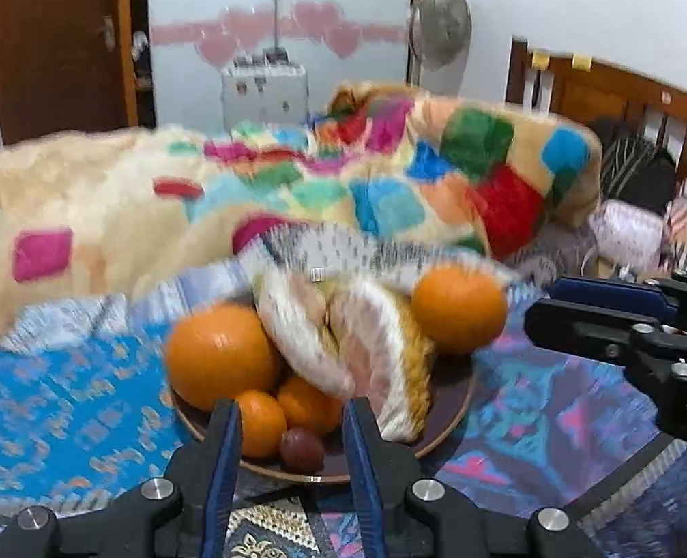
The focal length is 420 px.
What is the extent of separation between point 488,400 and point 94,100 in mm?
2634

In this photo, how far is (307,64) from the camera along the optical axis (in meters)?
1.94

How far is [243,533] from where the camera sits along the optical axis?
172 mm

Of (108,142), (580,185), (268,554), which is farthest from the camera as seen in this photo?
(108,142)

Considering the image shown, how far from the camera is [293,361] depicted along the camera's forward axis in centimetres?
20.2

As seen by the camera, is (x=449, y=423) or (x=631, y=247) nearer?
(x=449, y=423)

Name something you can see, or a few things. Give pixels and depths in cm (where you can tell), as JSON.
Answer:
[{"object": "colourful checked blanket", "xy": [293, 192], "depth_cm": 64.3}, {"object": "dark purple fruit", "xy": [302, 449], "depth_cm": 18.4}, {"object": "brown plate", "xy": [454, 406], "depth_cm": 22.7}, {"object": "wooden headboard", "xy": [668, 116]}]

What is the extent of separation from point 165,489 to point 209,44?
6.885 feet

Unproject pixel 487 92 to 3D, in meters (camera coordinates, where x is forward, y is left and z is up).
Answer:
(1.743, -0.687, 0.868)

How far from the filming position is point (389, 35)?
2008 mm

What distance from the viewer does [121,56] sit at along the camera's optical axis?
5.070 ft

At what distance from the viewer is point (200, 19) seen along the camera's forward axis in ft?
5.36

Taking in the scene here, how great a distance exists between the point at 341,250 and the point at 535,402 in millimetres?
286

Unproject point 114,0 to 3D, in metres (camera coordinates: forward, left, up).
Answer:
(1.772, 1.256, 1.665)

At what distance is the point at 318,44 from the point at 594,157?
5.547 feet

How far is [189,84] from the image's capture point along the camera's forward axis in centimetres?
176.8

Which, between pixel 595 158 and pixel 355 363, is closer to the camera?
pixel 355 363

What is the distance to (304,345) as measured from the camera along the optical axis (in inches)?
7.92
